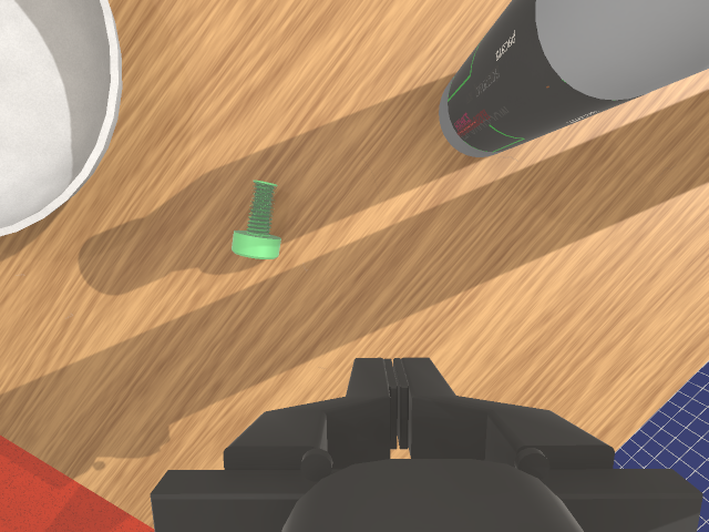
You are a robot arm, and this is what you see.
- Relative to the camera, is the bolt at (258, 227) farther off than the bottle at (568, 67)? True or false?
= True
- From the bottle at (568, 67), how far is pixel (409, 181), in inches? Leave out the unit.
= 3.7
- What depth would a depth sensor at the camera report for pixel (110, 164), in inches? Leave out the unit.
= 6.4
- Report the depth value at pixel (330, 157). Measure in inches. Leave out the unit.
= 6.5
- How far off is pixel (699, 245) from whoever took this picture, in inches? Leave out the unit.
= 7.0
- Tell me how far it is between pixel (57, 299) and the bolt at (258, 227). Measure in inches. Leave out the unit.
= 4.8
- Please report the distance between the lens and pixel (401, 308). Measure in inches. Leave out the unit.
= 7.0
